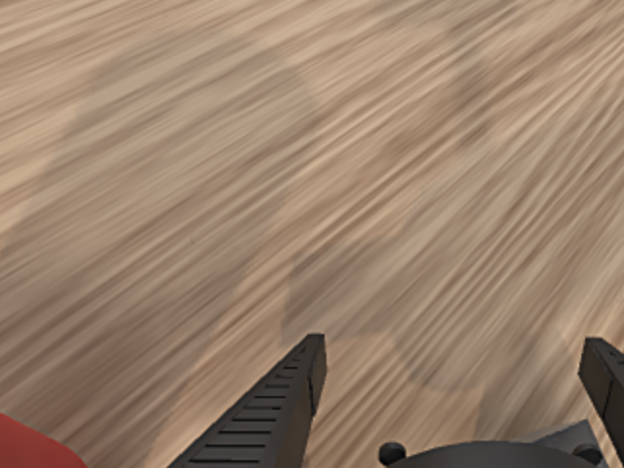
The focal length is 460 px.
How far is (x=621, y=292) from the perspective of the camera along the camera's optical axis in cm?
18.1

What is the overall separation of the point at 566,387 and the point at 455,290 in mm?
58

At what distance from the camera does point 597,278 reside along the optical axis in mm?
184

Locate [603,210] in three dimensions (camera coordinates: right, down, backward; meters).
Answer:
(0.141, -0.012, -0.201)

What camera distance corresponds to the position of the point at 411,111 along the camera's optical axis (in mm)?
221

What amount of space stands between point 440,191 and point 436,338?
68mm

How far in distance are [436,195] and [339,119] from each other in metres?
0.056

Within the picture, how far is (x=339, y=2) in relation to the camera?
9.89 inches

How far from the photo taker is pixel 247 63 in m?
0.226

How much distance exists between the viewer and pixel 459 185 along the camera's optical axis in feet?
0.665

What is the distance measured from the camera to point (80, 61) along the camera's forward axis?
0.719 feet

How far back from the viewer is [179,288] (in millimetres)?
174

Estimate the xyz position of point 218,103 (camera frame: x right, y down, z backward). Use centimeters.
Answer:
(-3.6, -5.4, -21.4)

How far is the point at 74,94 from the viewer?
211 mm

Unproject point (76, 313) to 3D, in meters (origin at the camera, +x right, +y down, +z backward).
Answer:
(-0.073, 0.027, -0.169)
